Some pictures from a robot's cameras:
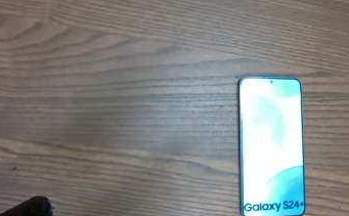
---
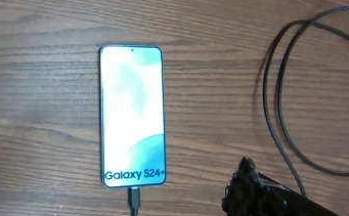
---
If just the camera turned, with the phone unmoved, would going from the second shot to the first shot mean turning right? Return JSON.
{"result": "no"}
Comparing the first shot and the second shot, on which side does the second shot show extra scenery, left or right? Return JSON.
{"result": "right"}
